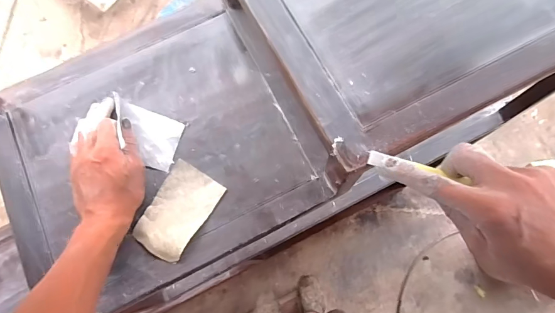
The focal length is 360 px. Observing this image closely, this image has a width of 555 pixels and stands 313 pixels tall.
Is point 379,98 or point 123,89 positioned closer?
point 379,98

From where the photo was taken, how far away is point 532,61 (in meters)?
0.351

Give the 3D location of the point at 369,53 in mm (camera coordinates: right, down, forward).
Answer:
(93, -104, 361)

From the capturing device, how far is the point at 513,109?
80.5 cm

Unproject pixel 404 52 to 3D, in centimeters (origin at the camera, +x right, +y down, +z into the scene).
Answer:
(13.0, -10.6, 36.4)

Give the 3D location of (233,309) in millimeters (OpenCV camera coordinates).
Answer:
(-194, 680, 1585)

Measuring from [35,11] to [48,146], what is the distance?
1975 millimetres

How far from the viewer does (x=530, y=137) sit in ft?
6.005

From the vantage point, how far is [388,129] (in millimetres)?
338

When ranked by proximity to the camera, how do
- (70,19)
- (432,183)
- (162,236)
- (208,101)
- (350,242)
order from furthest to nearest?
(70,19) > (350,242) > (208,101) > (162,236) > (432,183)

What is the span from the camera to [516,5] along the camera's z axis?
14.98 inches

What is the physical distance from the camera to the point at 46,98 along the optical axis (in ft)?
1.598

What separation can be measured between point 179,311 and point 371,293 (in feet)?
2.801

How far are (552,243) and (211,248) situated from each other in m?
0.330

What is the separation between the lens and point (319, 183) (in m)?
0.448

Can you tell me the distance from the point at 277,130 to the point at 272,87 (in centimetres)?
6.2

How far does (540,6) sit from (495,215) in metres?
0.267

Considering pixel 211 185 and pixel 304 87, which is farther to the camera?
pixel 211 185

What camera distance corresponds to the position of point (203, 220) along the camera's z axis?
436 millimetres

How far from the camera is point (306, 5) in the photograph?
38.2 cm

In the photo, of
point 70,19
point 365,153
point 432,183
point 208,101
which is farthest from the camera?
point 70,19

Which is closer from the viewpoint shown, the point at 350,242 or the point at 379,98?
the point at 379,98

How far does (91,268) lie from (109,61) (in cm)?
29.3
